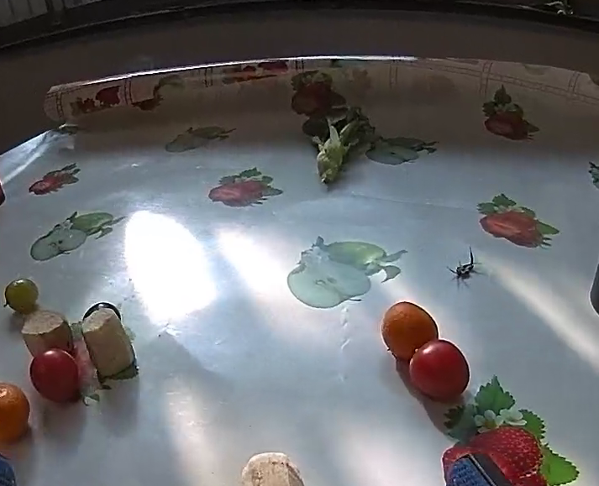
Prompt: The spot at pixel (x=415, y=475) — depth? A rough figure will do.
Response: 24 cm

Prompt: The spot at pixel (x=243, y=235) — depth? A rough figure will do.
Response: 45 cm

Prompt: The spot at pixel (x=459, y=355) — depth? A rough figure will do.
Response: 27 cm

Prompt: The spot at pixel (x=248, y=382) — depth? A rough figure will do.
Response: 30 cm

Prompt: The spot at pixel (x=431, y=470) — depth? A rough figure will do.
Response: 24 cm

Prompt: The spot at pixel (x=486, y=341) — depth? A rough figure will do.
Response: 32 cm

